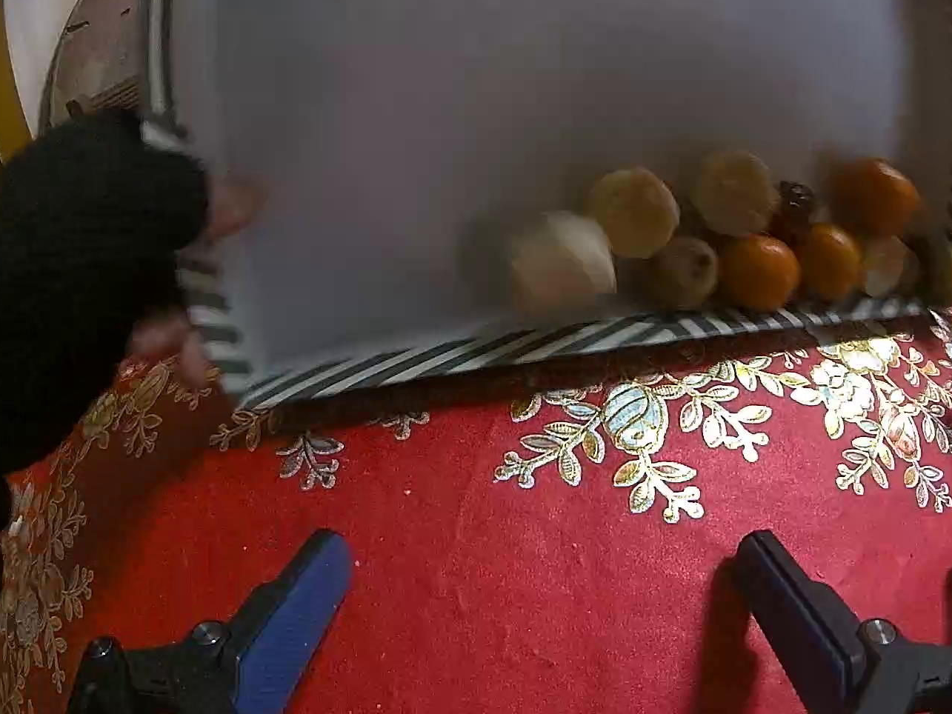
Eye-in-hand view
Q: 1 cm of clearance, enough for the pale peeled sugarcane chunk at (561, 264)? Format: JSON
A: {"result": false}
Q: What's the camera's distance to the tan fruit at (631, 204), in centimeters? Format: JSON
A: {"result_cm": 12.5}
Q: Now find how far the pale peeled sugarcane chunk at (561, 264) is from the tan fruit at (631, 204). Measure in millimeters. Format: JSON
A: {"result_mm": 29}
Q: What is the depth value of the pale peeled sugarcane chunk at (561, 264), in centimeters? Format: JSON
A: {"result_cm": 12.4}
